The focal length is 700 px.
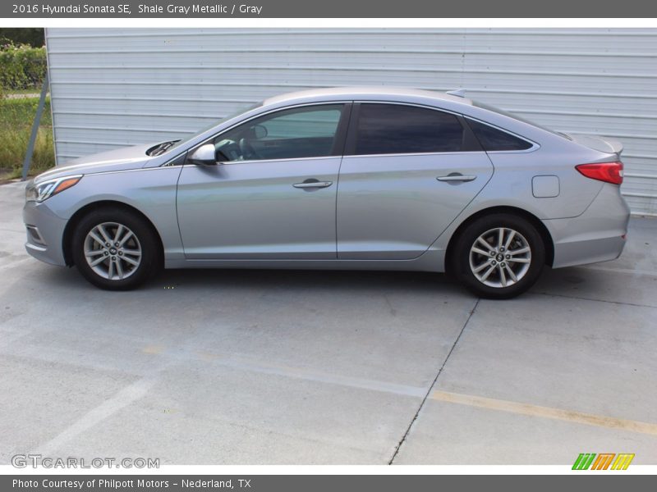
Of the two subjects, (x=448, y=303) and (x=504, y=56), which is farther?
(x=504, y=56)

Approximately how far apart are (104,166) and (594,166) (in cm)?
391

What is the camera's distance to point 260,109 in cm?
567

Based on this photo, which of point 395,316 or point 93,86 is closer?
point 395,316

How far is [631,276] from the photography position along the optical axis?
6227mm

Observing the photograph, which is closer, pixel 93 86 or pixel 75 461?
pixel 75 461

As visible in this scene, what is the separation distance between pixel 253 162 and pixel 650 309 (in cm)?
333

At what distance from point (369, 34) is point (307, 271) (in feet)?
12.4

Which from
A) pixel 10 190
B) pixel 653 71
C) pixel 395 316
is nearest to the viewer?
pixel 395 316

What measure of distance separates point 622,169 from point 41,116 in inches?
352

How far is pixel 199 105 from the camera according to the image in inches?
384

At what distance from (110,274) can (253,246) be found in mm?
1229

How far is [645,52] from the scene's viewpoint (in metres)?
7.86

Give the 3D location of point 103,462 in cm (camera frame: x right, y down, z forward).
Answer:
(-110, 106, 343)

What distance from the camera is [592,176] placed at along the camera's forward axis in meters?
5.36

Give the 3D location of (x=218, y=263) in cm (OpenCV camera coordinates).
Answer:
(-90, 14, 571)

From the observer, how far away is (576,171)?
5.36 m

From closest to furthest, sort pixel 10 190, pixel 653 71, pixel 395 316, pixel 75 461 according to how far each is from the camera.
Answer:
pixel 75 461, pixel 395 316, pixel 653 71, pixel 10 190

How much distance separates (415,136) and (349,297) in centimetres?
140

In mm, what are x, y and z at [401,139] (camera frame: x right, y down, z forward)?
(575, -842, 5535)

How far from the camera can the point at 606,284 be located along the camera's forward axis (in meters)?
6.02

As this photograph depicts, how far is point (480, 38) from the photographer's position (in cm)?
837

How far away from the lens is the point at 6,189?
9797mm
